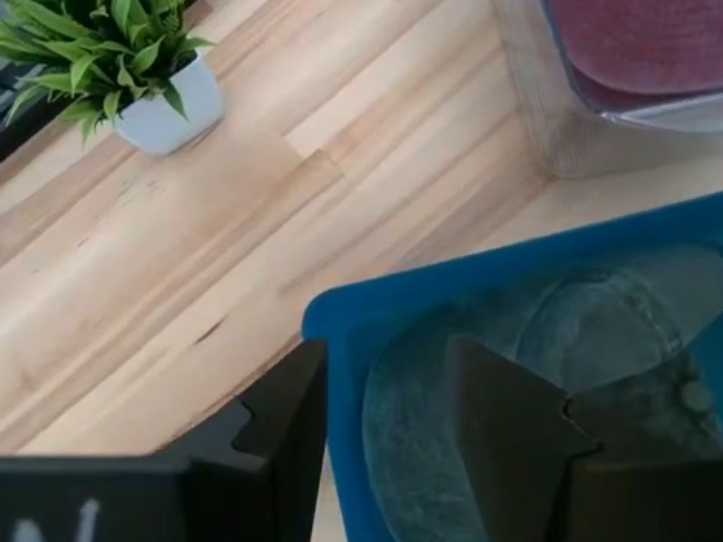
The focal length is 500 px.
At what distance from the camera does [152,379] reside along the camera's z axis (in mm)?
312

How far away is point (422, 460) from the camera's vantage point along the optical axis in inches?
10.40

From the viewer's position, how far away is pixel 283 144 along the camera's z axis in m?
0.336

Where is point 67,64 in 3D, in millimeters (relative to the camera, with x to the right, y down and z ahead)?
(-145, -102, 240)

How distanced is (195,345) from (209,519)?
29.1 centimetres

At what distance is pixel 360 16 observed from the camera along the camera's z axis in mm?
352

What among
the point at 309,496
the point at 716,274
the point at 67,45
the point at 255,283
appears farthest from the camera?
the point at 255,283

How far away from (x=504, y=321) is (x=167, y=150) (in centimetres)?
24.3

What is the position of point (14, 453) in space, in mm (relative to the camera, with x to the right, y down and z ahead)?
(-223, 117, 310)

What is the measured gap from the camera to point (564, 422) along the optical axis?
0.068m

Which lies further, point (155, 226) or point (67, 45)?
point (155, 226)

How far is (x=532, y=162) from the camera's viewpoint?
1.044 ft

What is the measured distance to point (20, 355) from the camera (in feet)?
1.059

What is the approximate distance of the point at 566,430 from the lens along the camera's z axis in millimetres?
66

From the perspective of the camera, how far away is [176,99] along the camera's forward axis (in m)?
0.260

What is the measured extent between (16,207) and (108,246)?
0.081m

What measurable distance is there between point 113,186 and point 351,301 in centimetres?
20.2

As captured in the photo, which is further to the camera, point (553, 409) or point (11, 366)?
point (11, 366)

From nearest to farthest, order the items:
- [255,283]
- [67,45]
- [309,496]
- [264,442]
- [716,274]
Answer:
[264,442] → [309,496] → [67,45] → [716,274] → [255,283]

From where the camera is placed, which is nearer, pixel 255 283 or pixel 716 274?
pixel 716 274

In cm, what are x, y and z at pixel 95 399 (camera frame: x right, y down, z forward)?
(-17.1, 8.2, 31.2)

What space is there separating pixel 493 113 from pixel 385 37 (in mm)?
93

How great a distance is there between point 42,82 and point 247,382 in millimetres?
193
